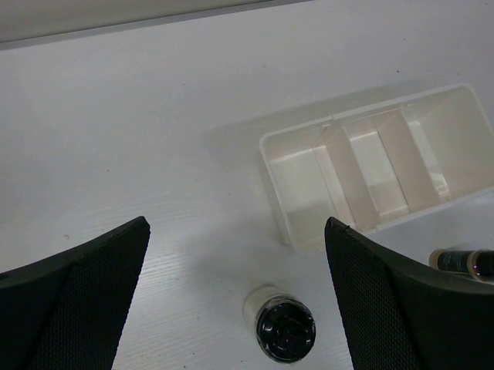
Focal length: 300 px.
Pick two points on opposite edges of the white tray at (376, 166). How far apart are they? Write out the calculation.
Real size ≈ 14.2 cm
Edges: (365, 106), (398, 223)
Apparent size = √((398 − 365)² + (223 − 106)²) = 122 px
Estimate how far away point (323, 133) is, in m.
0.394
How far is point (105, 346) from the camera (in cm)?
10.4
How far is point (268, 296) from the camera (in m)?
0.333
